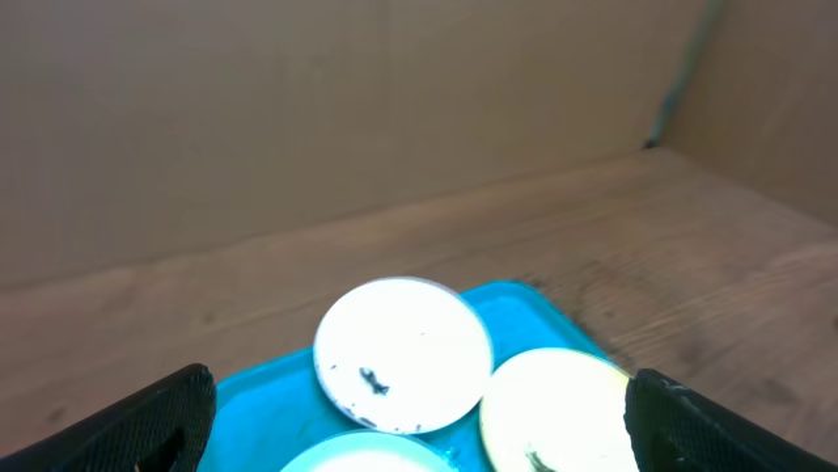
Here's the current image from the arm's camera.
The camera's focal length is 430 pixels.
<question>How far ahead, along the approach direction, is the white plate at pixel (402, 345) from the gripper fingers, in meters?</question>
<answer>Roughly 0.299 m ahead of the tips.</answer>
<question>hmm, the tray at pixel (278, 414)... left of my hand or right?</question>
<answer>I'm going with left.</answer>
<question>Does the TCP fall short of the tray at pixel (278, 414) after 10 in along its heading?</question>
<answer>No</answer>
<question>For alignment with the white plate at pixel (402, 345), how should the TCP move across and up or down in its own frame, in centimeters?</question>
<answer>Go 1.9 cm left and 24.2 cm down.</answer>
